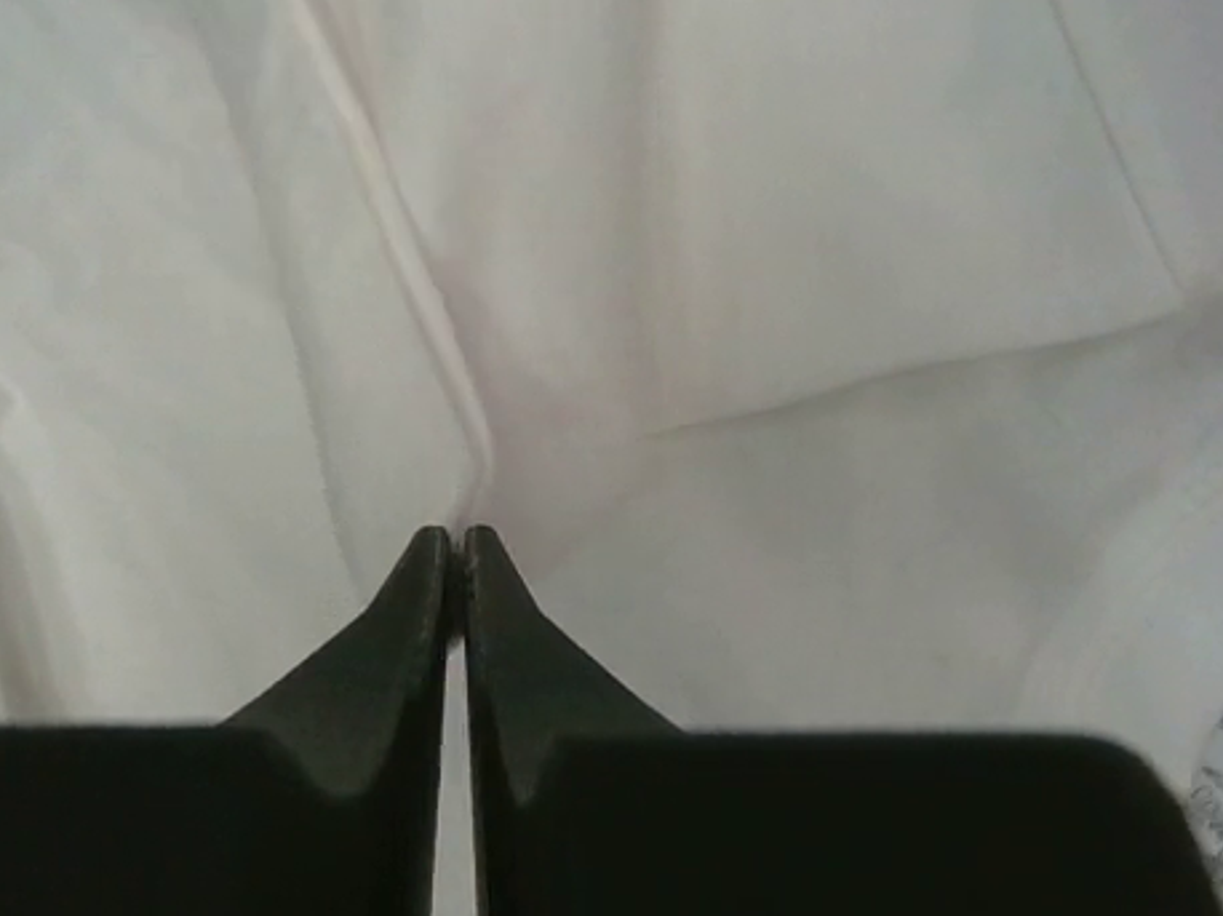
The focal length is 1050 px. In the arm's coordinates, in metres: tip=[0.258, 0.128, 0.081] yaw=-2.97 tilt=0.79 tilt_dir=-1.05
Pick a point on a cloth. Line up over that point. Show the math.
Cloth: at (711, 177)
Going straight down, the gripper lands at: (572, 462)
Error right in the picture ≈ 0.026 m
Error up in the picture ≈ 0.056 m
Picture right, in the arm's axes = (cos(yaw), sin(yaw)) = (cos(-2.97), sin(-2.97)) = (-0.985, -0.171)
Picture up, in the arm's axes = (-sin(yaw), cos(yaw)) = (0.171, -0.985)
Move = error right · picture right + error up · picture up = 0.026 · (-0.985, -0.171) + 0.056 · (0.171, -0.985) = (-0.016, -0.060) m
New position = tip + move = (0.258, 0.128) + (-0.016, -0.060) = (0.242, 0.068) m
Length of the move = √((-0.016)² + (-0.060)²) = 0.062 m
Lined up before moving (within 0.02 m)? 0.062 ≥ 0.02, so no
